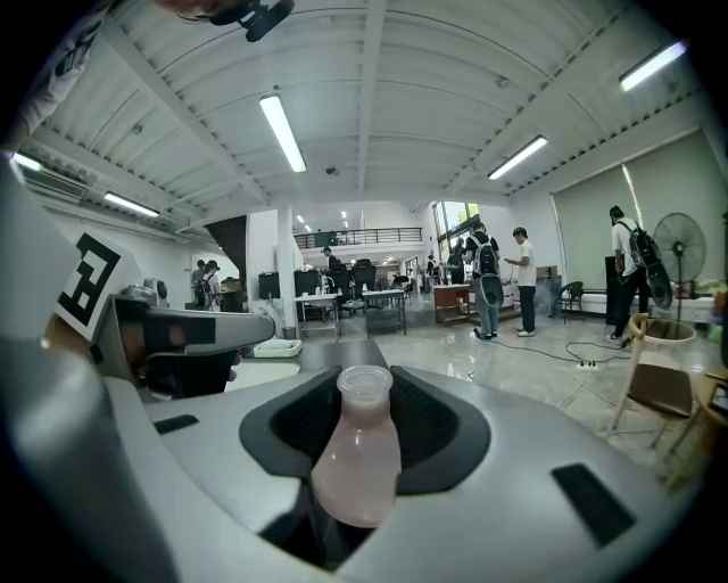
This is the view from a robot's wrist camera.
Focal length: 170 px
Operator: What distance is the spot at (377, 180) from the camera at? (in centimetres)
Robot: 336.1
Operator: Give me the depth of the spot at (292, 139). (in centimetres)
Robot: 163.3
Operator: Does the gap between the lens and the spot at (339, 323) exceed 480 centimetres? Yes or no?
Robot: No
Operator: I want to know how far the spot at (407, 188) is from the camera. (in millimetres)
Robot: 3648
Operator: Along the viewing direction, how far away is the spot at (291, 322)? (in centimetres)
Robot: 334.1
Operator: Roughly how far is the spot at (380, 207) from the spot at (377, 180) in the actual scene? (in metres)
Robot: 2.511
